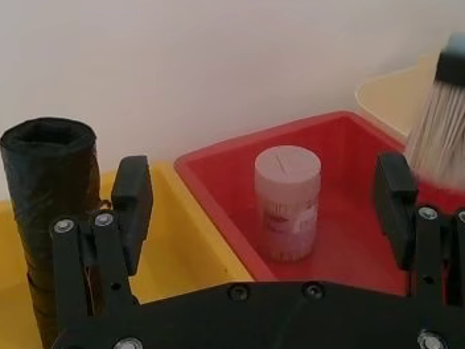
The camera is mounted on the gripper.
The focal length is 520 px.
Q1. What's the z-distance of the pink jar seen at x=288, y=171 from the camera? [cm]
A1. 39.8 centimetres

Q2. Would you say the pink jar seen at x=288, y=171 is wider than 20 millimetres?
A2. yes

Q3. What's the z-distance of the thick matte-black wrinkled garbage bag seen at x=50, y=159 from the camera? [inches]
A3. 10.5 inches

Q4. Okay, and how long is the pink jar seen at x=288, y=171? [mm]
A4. 94 millimetres

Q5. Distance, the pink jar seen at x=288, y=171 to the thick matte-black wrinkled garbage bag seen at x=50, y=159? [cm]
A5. 18.8 centimetres

